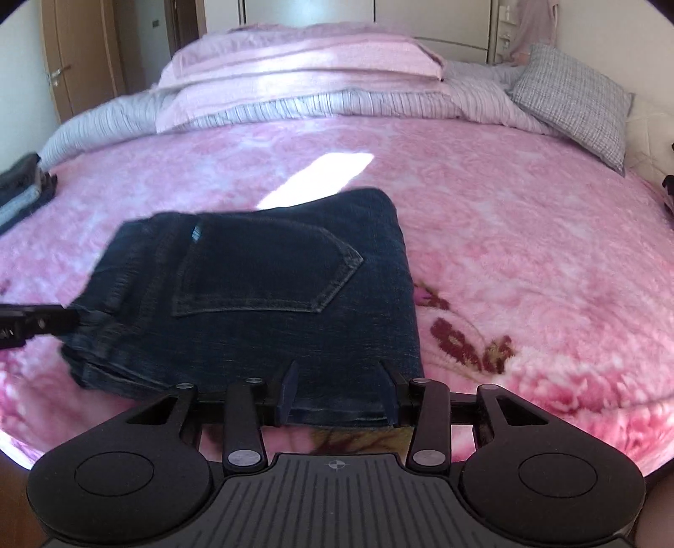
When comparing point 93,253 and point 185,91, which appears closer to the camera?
point 93,253

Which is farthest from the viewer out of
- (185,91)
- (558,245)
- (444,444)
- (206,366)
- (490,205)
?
(185,91)

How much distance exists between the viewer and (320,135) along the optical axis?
2.031 feet

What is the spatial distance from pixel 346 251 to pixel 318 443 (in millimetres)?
148

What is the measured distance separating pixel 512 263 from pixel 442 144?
0.400 m

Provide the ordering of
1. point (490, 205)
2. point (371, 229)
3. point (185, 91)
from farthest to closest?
1. point (185, 91)
2. point (490, 205)
3. point (371, 229)

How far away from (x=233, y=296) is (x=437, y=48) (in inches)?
92.83

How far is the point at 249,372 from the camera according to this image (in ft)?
0.574

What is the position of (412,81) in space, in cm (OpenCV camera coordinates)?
(18.5, -52.3, 64.2)

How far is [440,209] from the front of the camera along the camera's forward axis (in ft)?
1.283

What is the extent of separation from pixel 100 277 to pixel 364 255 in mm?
241

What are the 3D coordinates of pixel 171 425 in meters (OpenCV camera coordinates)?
(-0.040, 0.032, 0.064)

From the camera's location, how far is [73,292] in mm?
283

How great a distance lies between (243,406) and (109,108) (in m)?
1.073

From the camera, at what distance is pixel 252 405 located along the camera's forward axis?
0.078 m

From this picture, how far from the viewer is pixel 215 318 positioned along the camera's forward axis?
0.654ft

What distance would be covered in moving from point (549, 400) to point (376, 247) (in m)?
0.191

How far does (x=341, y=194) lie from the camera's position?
0.317 metres

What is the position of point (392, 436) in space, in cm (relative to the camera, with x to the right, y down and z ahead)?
(3.4, 9.2, 18.3)

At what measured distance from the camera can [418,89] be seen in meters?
0.656

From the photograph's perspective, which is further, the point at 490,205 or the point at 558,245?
the point at 490,205

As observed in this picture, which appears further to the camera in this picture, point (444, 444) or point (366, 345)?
point (366, 345)

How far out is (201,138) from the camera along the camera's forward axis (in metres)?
0.660
